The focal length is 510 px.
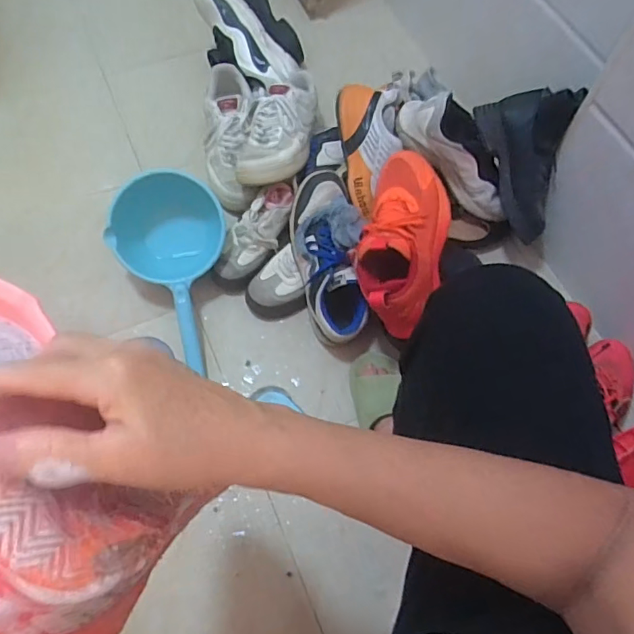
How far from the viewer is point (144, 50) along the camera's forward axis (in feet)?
3.82

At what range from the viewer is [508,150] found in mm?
862

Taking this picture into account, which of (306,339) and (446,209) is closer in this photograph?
(446,209)

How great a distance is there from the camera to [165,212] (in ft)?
2.86

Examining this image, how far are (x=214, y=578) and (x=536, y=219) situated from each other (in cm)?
77.4

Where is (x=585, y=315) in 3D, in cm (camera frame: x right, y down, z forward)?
(43.5, -0.3, 82.7)

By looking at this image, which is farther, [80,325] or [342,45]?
[342,45]

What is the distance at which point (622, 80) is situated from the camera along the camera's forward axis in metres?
0.70

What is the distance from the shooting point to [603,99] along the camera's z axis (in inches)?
28.87

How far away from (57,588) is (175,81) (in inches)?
44.43

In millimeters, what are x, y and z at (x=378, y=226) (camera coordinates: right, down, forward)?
(89, -131, 745)

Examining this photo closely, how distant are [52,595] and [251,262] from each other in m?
0.70

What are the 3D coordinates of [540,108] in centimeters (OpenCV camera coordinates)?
(35.6, -33.2, 81.5)

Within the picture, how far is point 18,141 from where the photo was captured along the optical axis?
3.386 feet

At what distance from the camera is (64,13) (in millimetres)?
1214

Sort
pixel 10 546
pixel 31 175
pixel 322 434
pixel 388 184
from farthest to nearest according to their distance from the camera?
pixel 31 175 > pixel 388 184 > pixel 322 434 > pixel 10 546

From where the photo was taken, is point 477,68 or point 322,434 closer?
point 322,434

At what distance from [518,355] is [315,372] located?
0.49 meters

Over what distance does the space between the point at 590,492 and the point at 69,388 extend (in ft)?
0.89

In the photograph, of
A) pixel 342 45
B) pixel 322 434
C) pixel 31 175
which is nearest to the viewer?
pixel 322 434

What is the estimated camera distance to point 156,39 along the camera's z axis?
1179 mm

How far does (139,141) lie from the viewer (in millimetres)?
1060

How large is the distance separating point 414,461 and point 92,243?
2.722ft
